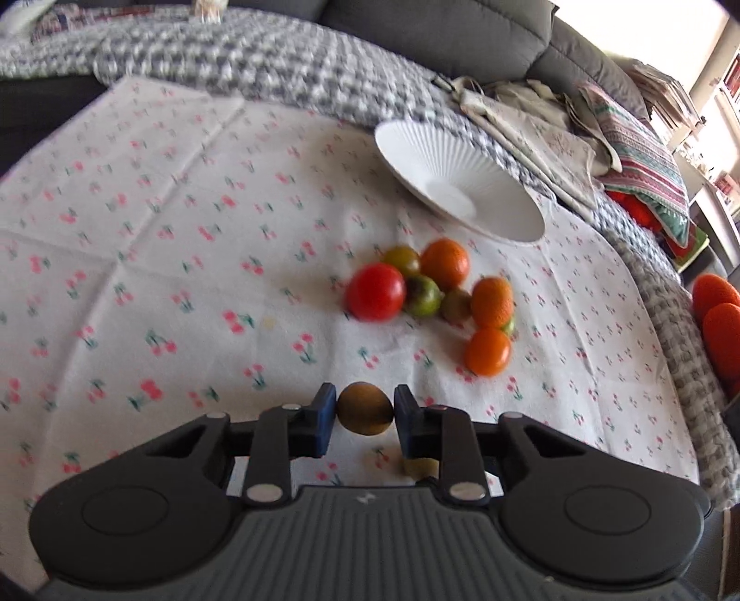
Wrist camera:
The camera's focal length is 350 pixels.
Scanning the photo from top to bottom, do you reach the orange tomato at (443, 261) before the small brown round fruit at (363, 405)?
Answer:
yes
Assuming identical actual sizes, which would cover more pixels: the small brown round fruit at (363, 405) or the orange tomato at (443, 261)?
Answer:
the small brown round fruit
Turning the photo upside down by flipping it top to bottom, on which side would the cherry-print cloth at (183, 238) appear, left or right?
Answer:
left
